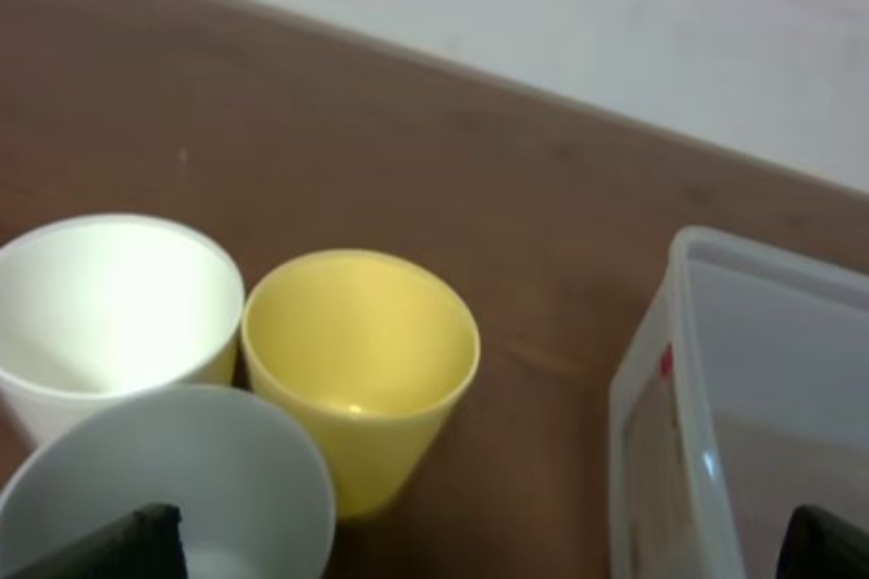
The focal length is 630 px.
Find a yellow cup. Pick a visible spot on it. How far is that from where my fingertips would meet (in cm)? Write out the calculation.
Where the fingertips would meet: pixel (468, 546), depth ≈ 9.5 cm
Yellow cup: pixel (360, 329), depth ≈ 25.5 cm
Forward = object depth − fingertip depth = 25.5 − 9.5 = 16.0 cm
Right of the fingertips ≈ -4.5 cm
Down from the fingertips ≈ -3.2 cm
Total distance = √(forward² + right² + down²) = √(16.0² + (-4.5)² + (-3.2)²) = 16.9 cm
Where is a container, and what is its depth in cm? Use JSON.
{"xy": [821, 387], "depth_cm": 32.8}
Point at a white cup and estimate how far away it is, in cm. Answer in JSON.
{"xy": [99, 310], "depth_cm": 22.7}
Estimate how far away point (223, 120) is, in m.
0.422
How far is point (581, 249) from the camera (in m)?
0.424
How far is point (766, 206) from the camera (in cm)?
54.1
